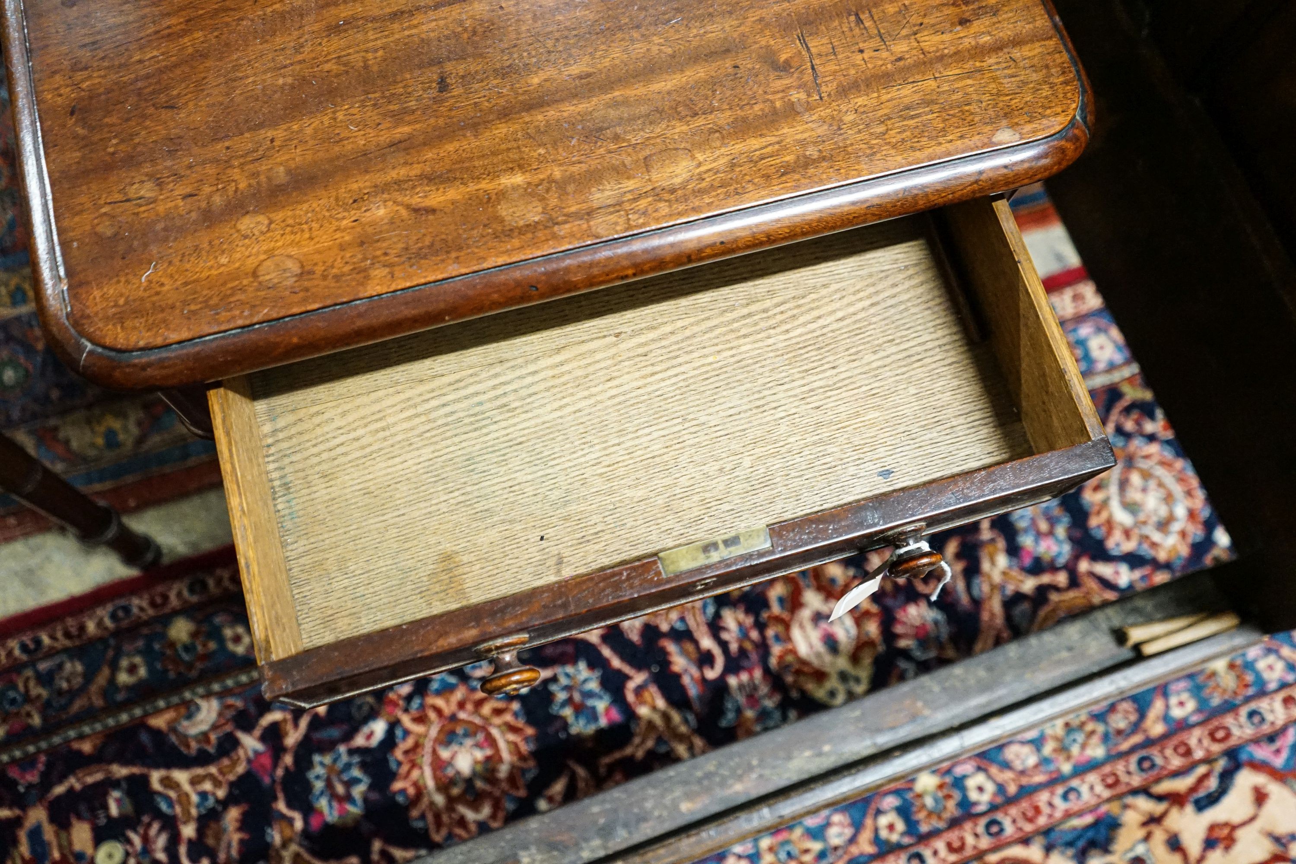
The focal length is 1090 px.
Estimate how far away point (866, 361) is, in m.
0.612
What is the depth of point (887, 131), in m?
0.529
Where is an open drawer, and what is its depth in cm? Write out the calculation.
Location: (646, 444)
Endpoints: (244, 548), (1060, 341)
Apparent span = √((1060 - 244)² + (548 - 341)²) = 842 px
Physical span ≈ 46.0 cm
Depth = focal length × physical span / apparent span = 1090 × 46.0 / 842 = 59.5 cm
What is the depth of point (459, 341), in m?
0.610
